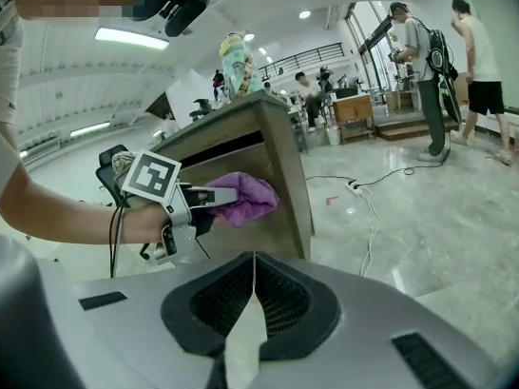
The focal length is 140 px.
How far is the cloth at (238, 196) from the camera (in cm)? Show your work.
Actual size ≈ 10.7 cm
Opposite edges: (228, 174), (249, 221)
Apparent size = √((249 - 228)² + (221 - 174)²) = 51 px
Distance = focal length · actual size / apparent size = 140 · 10.7 / 51 = 29.4 cm
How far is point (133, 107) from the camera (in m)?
3.283
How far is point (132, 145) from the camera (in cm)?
418.3
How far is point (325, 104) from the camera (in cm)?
253.5
